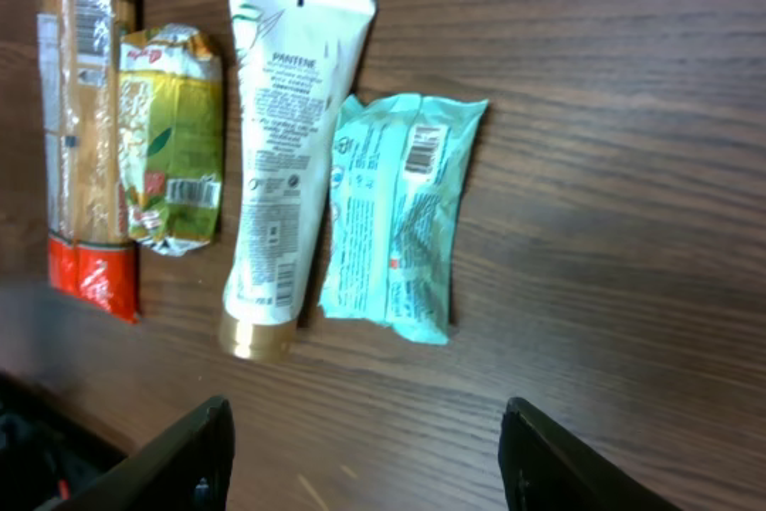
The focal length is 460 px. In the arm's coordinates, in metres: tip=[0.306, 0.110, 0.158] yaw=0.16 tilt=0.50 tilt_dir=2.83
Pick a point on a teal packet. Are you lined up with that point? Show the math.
Teal packet: pixel (404, 135)
Where the gripper would land: (505, 261)
Offset right in the image ≈ -0.048 m
Offset up in the image ≈ 0.063 m
Image right, in the arm's axes = (cos(yaw), sin(yaw)) = (cos(0.16), sin(0.16)) = (0.987, 0.159)
Image up, in the arm's axes = (-sin(yaw), cos(yaw)) = (-0.159, 0.987)
Move = offset right × image right + offset up × image up = -0.048 × (0.987, 0.159) + 0.063 × (-0.159, 0.987) = (-0.057, 0.055) m
Target = tip + move = (0.306, 0.110) + (-0.057, 0.055) = (0.249, 0.165) m
Distance to move = √((-0.057)² + 0.055²) = 0.079 m
Lined up (within 0.02 m)? 0.079 ≥ 0.02, so no
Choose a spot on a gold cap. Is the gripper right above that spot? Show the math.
Gold cap: pixel (260, 342)
Where the gripper would land: (505, 261)
Offset right in the image ≈ -0.130 m
Offset up in the image ≈ -0.055 m
Image right, in the arm's axes = (cos(yaw), sin(yaw)) = (cos(0.16), sin(0.16)) = (0.987, 0.159)
Image up, in the arm's axes = (-sin(yaw), cos(yaw)) = (-0.159, 0.987)
Move = offset right × image right + offset up × image up = -0.130 × (0.987, 0.159) + (-0.055) × (-0.159, 0.987) = (-0.120, -0.075) m
Target = tip + move = (0.306, 0.110) + (-0.120, -0.075) = (0.186, 0.035) m
Distance to move = √((-0.120)² + (-0.075)²) = 0.142 m
Lined up (within 0.02 m)? 0.142 ≥ 0.02, so no
